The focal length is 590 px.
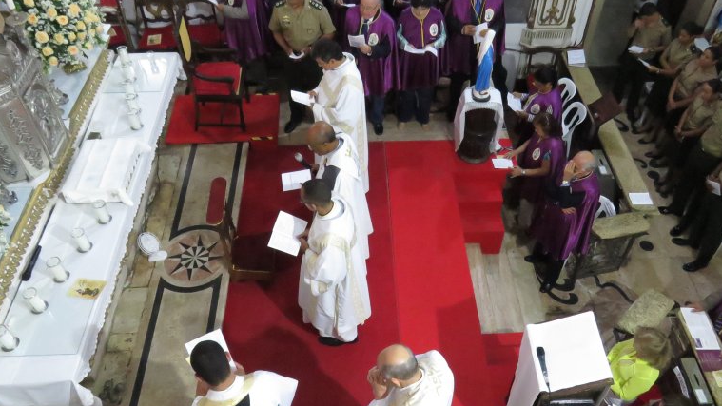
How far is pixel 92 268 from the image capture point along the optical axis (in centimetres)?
405

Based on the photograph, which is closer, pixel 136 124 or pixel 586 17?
pixel 136 124

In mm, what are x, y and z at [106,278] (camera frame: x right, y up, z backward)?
(-1673, -493, -3997)

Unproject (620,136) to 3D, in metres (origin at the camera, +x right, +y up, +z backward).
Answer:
(3.00, 0.77, -6.73)

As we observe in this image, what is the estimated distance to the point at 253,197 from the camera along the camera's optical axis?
232 inches

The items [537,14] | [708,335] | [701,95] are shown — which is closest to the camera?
[708,335]

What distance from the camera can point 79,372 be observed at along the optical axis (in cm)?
365

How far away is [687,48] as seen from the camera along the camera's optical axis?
22.7 feet

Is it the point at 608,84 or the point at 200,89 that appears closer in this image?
the point at 200,89

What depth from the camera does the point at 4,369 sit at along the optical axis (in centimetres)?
363

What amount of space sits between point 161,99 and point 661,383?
15.5 ft

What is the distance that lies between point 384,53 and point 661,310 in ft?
11.9

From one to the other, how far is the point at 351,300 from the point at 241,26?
383cm

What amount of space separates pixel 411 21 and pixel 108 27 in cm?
291

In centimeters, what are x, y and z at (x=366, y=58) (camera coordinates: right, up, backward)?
(6, 155, -633)

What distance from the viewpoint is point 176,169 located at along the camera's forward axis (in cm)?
612

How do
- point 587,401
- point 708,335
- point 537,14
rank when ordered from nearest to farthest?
1. point 587,401
2. point 708,335
3. point 537,14

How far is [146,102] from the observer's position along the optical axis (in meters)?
5.09

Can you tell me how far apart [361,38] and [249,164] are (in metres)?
1.74

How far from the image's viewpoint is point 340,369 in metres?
4.68

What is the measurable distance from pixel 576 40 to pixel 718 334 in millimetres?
4623

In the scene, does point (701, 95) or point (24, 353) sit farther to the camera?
point (701, 95)

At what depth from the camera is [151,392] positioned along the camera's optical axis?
459 centimetres
